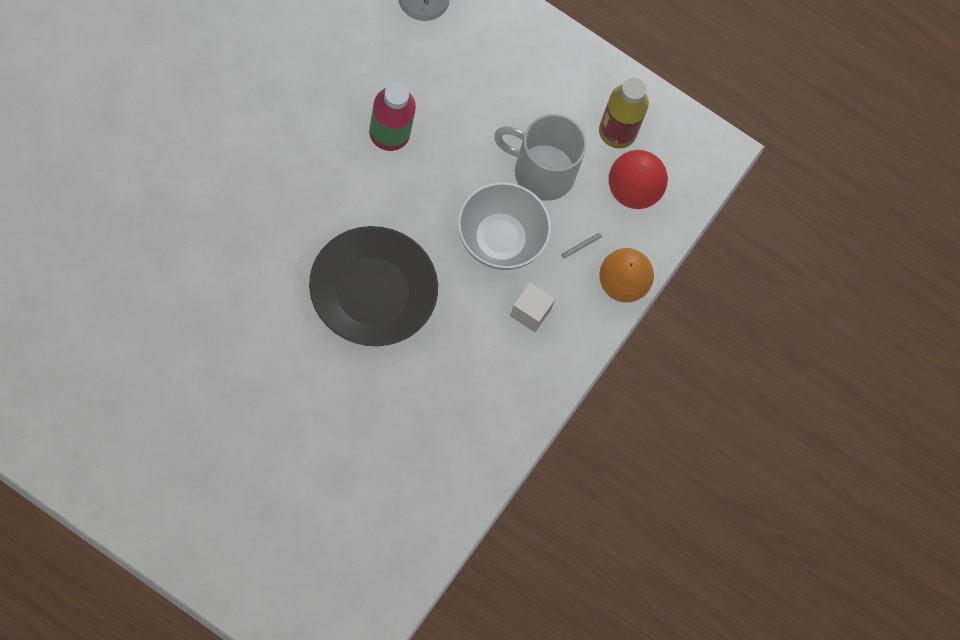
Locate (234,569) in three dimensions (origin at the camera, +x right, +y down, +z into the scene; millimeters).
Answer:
(-291, 296, 2965)

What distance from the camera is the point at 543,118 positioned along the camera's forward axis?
312.6 cm

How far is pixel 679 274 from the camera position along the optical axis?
4.208 meters

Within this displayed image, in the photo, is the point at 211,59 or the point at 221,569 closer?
the point at 221,569

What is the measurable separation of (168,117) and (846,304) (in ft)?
4.865

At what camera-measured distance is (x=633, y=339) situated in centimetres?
415.6

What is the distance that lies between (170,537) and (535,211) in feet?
2.022

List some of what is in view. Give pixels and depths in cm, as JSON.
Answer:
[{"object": "plate", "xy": [373, 286], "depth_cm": 311.0}, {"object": "block", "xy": [532, 307], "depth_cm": 308.7}]

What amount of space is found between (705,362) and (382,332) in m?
1.184

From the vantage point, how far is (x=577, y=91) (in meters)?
3.244

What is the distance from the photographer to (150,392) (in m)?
3.032

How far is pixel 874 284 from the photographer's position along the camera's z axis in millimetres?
4242

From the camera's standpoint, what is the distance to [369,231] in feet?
10.229

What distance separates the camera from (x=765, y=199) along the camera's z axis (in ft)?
14.031

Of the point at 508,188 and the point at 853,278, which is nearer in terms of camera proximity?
the point at 508,188

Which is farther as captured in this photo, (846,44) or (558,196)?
(846,44)

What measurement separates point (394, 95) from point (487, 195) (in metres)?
0.178

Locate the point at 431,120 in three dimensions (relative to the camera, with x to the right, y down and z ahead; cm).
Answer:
(-6.2, -25.6, 320.5)
